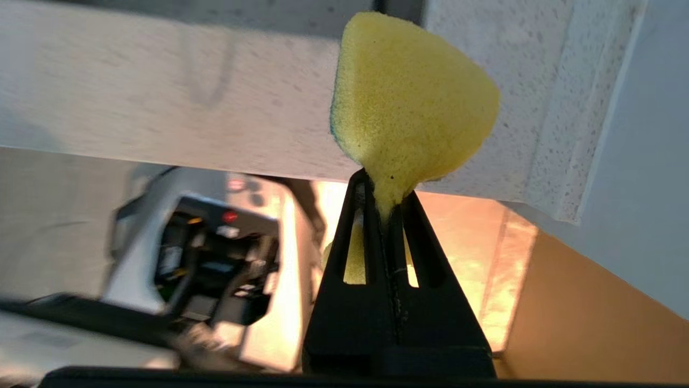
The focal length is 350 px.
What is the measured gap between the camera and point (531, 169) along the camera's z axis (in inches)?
10.49

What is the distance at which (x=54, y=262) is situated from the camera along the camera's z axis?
1124 mm

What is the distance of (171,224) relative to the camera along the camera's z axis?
89.6cm

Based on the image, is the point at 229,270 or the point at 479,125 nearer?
the point at 479,125

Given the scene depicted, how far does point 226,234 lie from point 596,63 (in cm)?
86.9

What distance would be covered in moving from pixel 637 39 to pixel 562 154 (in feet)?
0.269

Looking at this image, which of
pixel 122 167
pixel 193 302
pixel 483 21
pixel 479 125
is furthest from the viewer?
pixel 122 167

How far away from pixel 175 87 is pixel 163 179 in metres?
0.683

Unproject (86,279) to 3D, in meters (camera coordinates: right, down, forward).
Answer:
(-0.849, 0.272, 1.134)

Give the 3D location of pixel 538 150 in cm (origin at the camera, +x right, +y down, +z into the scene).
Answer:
(14.8, -3.5, 26.2)

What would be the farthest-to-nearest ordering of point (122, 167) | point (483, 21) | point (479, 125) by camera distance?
point (122, 167) → point (483, 21) → point (479, 125)

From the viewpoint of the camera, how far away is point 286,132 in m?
0.253

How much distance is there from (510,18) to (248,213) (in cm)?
79.9

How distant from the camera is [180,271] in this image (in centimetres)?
89.2

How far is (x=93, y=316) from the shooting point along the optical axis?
334 millimetres

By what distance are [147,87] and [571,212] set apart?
31.9 centimetres

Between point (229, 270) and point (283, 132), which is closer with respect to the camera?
point (283, 132)

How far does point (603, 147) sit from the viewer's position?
9.36 inches

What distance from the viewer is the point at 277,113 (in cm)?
24.9

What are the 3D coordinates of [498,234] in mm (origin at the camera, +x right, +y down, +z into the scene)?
(553, 135, 1245)

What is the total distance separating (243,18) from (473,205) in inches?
44.69

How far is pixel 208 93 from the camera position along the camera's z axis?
243 mm

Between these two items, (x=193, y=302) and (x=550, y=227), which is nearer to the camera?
(x=550, y=227)
